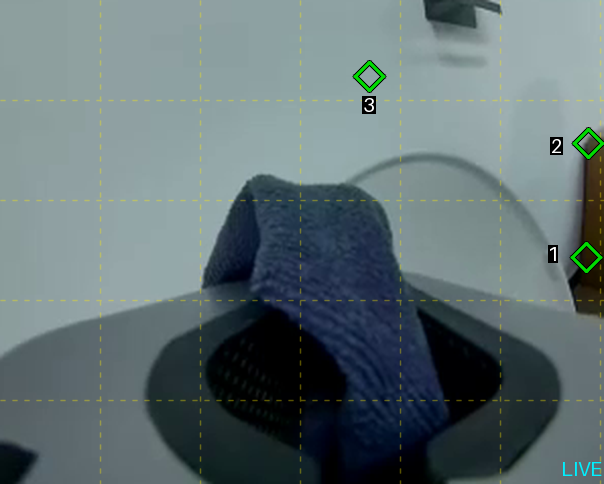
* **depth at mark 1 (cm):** 102
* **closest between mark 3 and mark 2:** mark 3
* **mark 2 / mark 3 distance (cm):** 107
